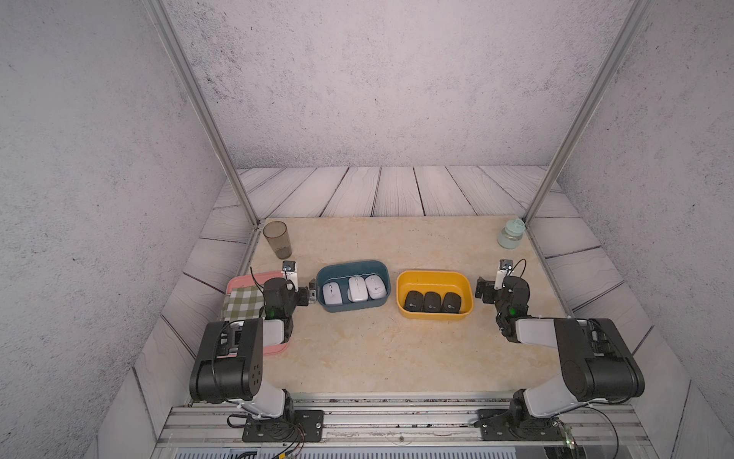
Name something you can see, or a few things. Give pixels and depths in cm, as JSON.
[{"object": "pale green glass jar", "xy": [509, 238], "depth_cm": 109.1}, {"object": "brown translucent cup", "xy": [275, 231], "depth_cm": 101.3}, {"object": "aluminium rail frame", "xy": [406, 427], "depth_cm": 75.5}]
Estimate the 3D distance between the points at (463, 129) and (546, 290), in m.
0.634
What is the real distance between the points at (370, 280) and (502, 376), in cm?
49.4
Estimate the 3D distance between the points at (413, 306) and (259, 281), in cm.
47.9
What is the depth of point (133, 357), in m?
0.651
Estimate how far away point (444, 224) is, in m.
1.238
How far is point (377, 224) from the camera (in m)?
1.236
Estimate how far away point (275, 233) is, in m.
1.020
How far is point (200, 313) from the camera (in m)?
0.894
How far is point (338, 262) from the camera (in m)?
1.096
